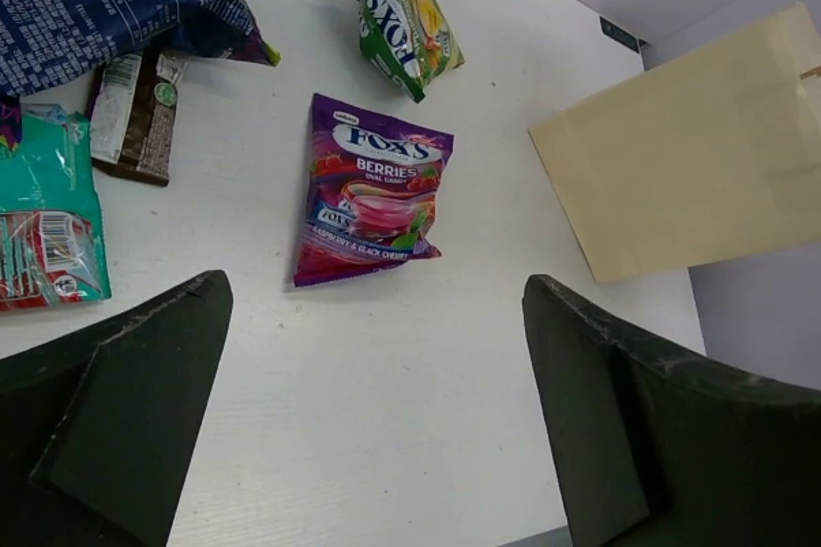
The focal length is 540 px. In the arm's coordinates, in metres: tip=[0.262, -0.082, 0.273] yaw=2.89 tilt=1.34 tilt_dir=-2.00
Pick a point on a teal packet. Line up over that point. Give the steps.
Teal packet: pixel (36, 225)
Where the gripper would land: (144, 373)
Offset right in the image: about -0.080 m
Offset up in the image: about 0.073 m
Image right, in the arm's axes = (cos(yaw), sin(yaw)) = (cos(2.89), sin(2.89)) = (-0.969, 0.249)
Image up, in the arm's axes = (-sin(yaw), cos(yaw)) = (-0.249, -0.969)
Move = offset right * image right + offset up * image up = -0.080 * (-0.969, 0.249) + 0.073 * (-0.249, -0.969) = (0.059, -0.091) m
Target = tip + move = (0.262, -0.082) + (0.059, -0.091) = (0.321, -0.173) m
Distance to move = sqrt(0.059^2 + (-0.091)^2) = 0.108 m
Already lined up (within 0.02 m)? 0.108 >= 0.02, so no
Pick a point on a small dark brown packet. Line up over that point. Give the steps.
Small dark brown packet: pixel (132, 109)
Where the gripper would land: (144, 373)
Offset right in the image: about -0.043 m
Offset up in the image: about 0.169 m
Image right, in the arm's axes = (cos(yaw), sin(yaw)) = (cos(2.89), sin(2.89)) = (-0.969, 0.249)
Image up, in the arm's axes = (-sin(yaw), cos(yaw)) = (-0.249, -0.969)
Move = offset right * image right + offset up * image up = -0.043 * (-0.969, 0.249) + 0.169 * (-0.249, -0.969) = (0.000, -0.174) m
Target = tip + move = (0.262, -0.082) + (0.000, -0.174) = (0.262, -0.256) m
Distance to move = sqrt(0.000^2 + (-0.174)^2) = 0.174 m
Already lined up (within 0.02 m)? 0.174 >= 0.02, so no
